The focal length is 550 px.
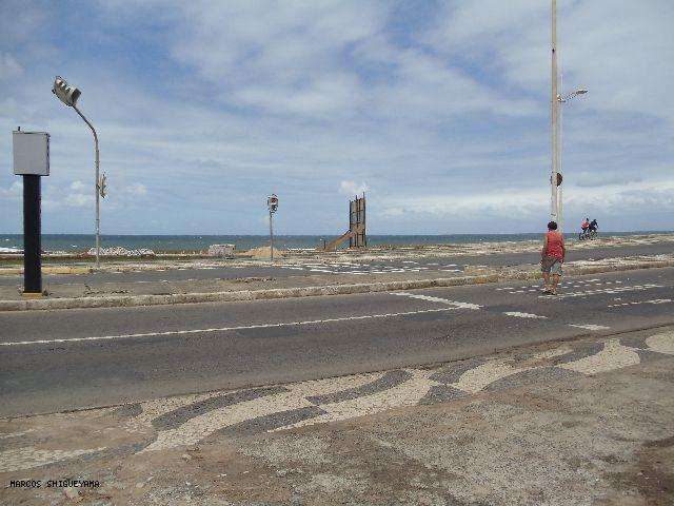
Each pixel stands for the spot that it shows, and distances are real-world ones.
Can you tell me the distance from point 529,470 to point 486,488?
1.30ft

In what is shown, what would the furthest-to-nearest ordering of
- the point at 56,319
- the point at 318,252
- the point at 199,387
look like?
the point at 318,252, the point at 56,319, the point at 199,387

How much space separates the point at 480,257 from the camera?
28969 mm

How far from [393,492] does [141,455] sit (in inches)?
68.0

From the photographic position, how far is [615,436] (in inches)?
154

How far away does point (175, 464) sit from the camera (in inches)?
138

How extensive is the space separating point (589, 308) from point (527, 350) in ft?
16.0

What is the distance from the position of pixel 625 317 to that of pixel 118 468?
941 centimetres

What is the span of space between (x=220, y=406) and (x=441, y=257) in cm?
2539

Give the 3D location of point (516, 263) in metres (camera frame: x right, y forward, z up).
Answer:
(7.78, 23.84, -0.43)

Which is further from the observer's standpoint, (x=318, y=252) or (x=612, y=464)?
(x=318, y=252)

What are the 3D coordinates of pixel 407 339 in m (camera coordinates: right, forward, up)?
(1.03, 8.13, -1.28)

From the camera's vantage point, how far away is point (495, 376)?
19.3 feet

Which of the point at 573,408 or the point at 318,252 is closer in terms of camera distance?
the point at 573,408

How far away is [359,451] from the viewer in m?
3.66

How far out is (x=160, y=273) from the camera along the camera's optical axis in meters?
19.6

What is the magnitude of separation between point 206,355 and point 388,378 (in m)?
2.51

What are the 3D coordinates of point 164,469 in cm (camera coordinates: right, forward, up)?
(-107, 341, -134)

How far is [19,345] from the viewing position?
298 inches

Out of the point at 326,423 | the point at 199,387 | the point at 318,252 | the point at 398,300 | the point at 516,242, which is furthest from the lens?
the point at 516,242

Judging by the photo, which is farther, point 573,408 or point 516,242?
point 516,242

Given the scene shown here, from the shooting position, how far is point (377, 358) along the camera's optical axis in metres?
6.98

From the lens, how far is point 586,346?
7.35 m
